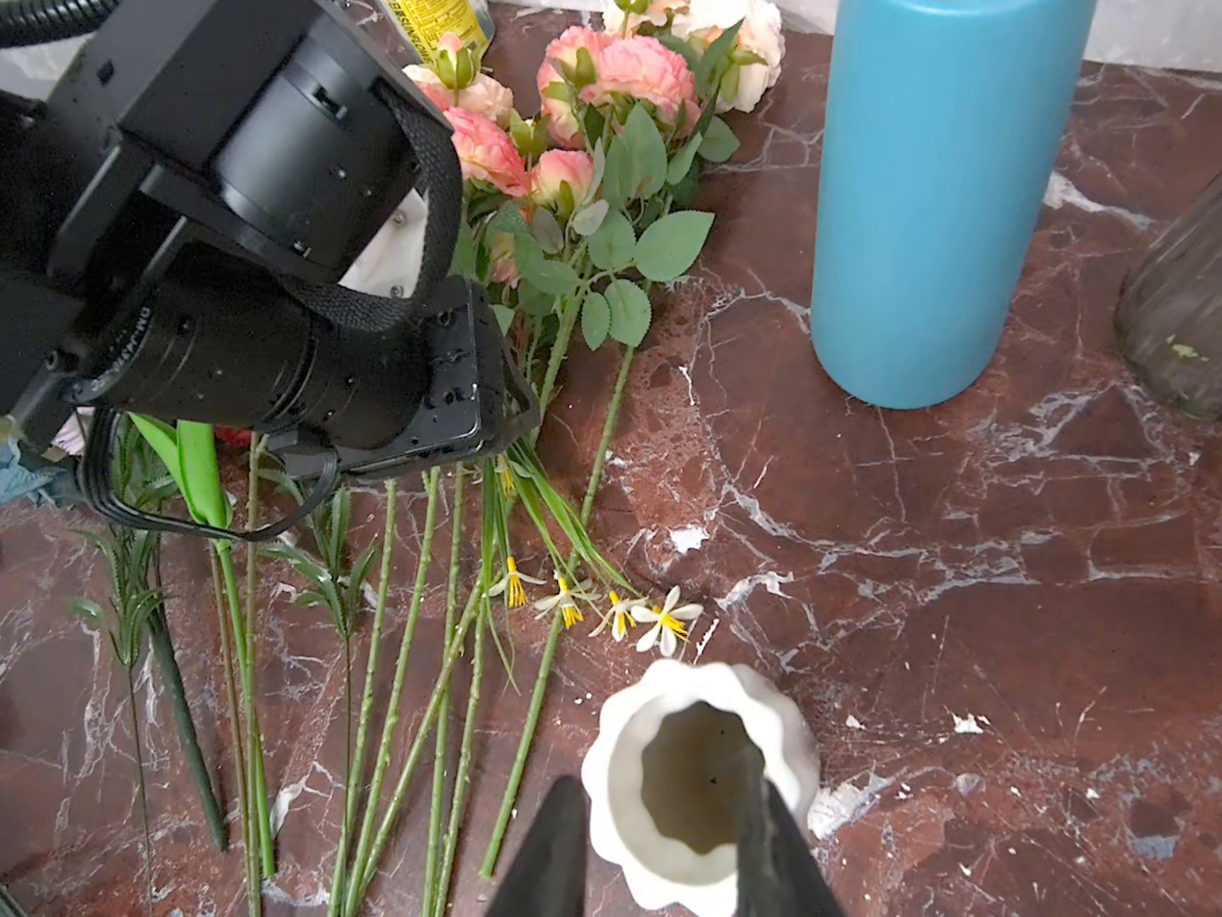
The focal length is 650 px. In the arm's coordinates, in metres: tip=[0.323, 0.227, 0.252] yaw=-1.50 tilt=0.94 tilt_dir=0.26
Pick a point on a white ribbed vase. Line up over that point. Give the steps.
White ribbed vase: at (685, 888)
Spot straight below the gripper: (789, 785)
Gap right in the image ~ -0.011 m
Gap up in the image ~ -0.018 m
Image right, in the arm's axes = (cos(yaw), sin(yaw)) = (cos(-1.50), sin(-1.50)) = (0.071, -0.997)
Image up, in the arm's axes = (-sin(yaw), cos(yaw)) = (0.997, 0.071)
Move = gap right * image right + gap up * image up = -0.011 * (0.071, -0.997) + (-0.018) * (0.997, 0.071) = (-0.019, 0.010) m
Goal = tip + move = (0.323, 0.227) + (-0.019, 0.010) = (0.304, 0.237) m
Distance to move = sqrt((-0.019)**2 + 0.010**2) = 0.021 m
Lined up already (within 0.02 m)? 0.021 >= 0.02, so no
